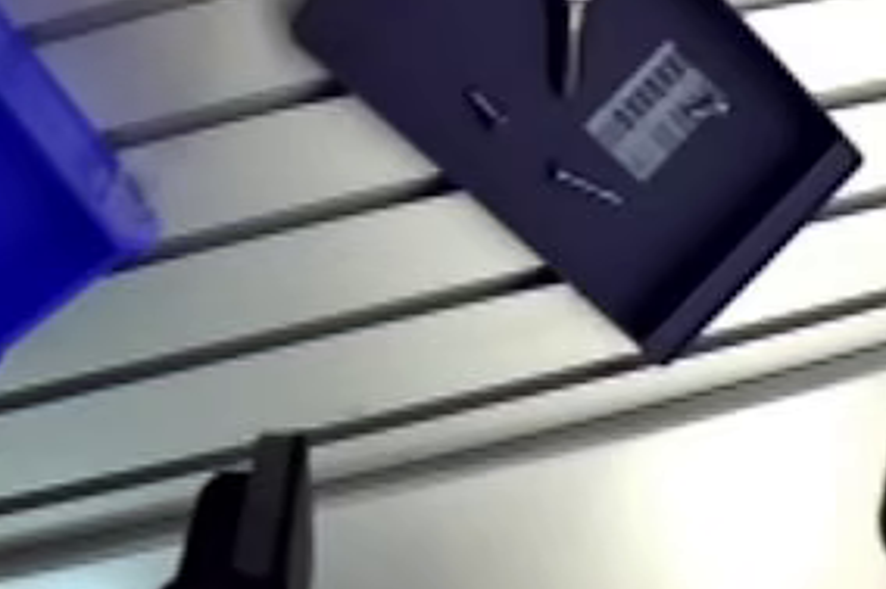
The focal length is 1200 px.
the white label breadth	5.1 centimeters
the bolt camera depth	45.2 centimeters
